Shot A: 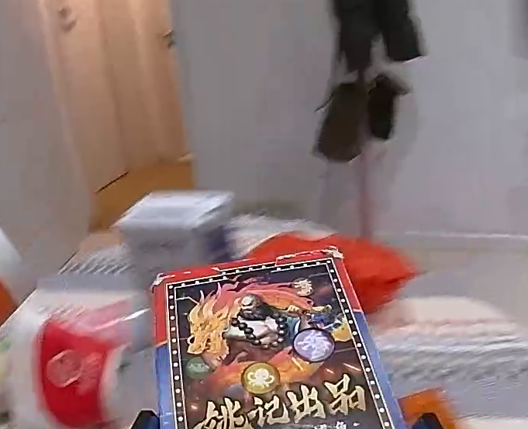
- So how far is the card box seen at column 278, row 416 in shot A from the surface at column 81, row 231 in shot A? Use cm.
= 256.0
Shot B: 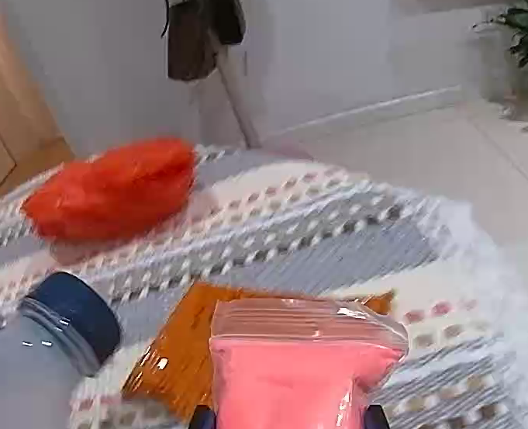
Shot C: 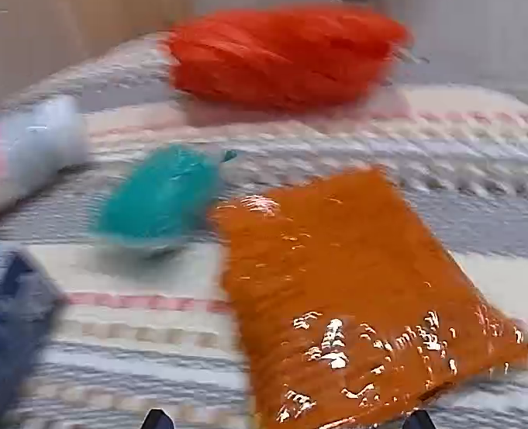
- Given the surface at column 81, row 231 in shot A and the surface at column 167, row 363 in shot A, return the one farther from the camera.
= surface at column 81, row 231 in shot A
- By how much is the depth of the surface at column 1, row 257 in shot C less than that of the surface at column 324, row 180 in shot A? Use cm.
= 173.7
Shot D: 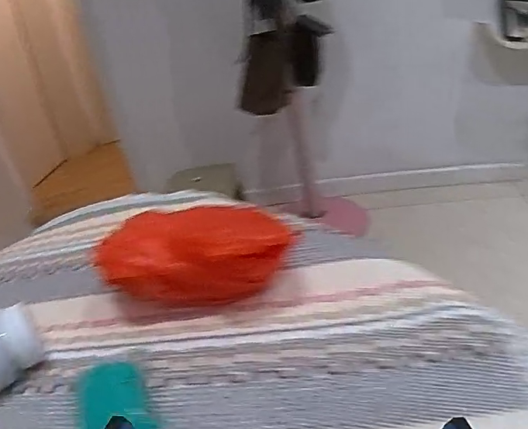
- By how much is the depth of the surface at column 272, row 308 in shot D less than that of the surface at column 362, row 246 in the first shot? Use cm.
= 7.2
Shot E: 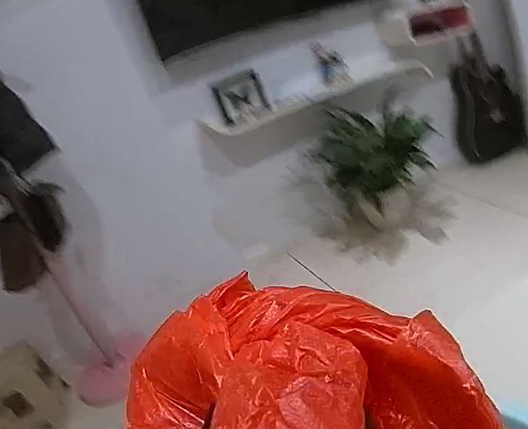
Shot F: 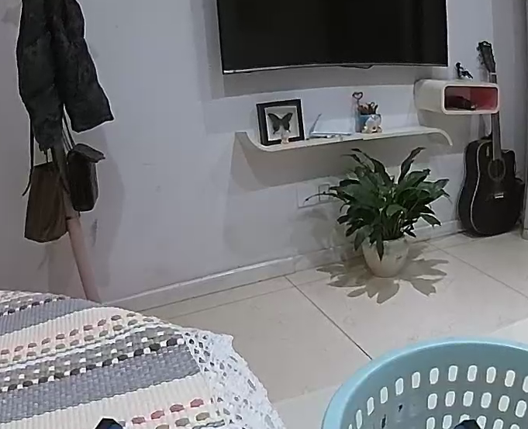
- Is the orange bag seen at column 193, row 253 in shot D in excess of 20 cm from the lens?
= yes
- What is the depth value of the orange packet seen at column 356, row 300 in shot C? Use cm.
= 14.3
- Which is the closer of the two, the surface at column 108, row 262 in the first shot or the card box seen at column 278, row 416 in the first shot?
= card box seen at column 278, row 416 in the first shot
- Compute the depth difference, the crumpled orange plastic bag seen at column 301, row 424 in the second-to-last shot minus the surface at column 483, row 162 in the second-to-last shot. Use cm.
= -207.9
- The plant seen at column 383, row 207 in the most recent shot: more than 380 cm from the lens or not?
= no
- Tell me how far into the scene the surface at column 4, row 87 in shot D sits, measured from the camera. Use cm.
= 265.5
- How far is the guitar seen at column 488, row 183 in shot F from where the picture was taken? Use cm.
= 231.0
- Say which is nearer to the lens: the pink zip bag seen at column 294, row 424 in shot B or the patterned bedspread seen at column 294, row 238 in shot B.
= pink zip bag
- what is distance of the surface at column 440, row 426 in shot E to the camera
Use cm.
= 11.0
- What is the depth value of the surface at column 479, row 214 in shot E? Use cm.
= 177.1
